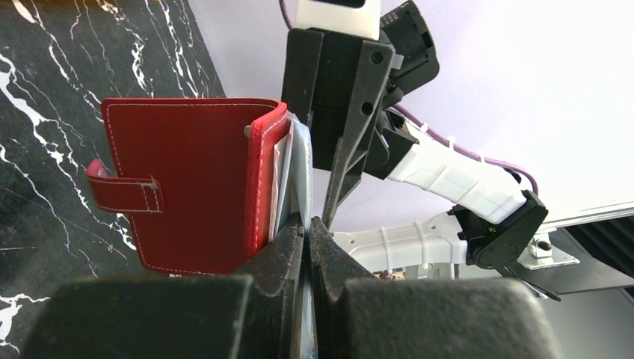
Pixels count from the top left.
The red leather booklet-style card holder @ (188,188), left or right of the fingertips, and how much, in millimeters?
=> Something like 56 mm to the left.
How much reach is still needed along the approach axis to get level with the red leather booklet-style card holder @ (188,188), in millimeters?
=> The red leather booklet-style card holder @ (188,188): 13 mm.
